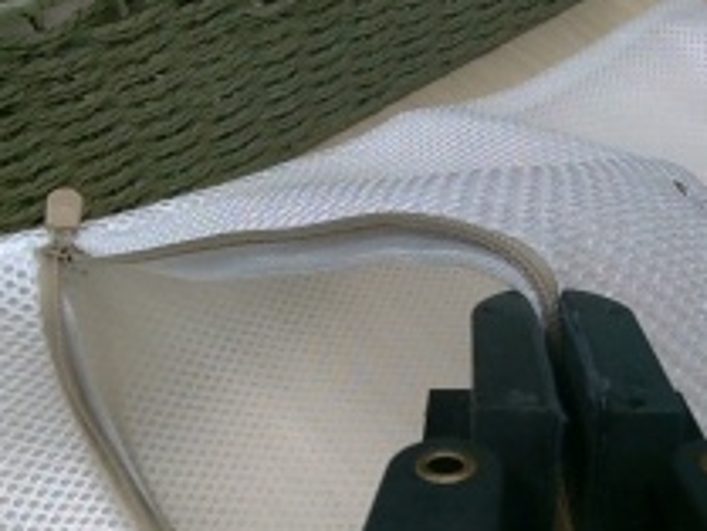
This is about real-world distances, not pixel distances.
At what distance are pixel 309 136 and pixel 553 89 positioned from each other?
0.418ft

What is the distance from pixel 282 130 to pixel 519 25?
0.15 m

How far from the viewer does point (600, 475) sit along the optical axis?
2.87 inches

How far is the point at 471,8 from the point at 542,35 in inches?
2.47

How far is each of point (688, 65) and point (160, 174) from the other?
26.6 centimetres

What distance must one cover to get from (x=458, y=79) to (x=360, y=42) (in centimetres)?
7.3

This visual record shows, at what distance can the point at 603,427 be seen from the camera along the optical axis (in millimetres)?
72

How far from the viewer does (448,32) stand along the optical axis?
0.37 metres

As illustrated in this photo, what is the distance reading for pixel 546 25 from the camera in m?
0.41

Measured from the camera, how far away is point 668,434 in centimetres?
7.1

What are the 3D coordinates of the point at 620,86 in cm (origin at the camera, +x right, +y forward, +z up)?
(14.0, 37.2, 9.4)

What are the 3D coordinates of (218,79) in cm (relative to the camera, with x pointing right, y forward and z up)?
(-5.1, 30.6, 7.3)

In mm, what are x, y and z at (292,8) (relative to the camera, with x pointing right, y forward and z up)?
(-22, 303, 101)

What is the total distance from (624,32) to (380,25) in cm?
14.7

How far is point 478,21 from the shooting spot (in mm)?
374

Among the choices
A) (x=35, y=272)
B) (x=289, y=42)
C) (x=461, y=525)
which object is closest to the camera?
(x=461, y=525)

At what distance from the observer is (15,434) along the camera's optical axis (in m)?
0.20

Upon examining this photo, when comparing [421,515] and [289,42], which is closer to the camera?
[421,515]

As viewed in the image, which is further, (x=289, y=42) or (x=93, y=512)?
(x=289, y=42)

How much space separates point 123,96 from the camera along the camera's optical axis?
28.6 centimetres

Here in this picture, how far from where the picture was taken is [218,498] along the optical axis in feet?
0.79

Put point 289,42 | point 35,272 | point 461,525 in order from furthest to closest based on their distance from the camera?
1. point 289,42
2. point 35,272
3. point 461,525
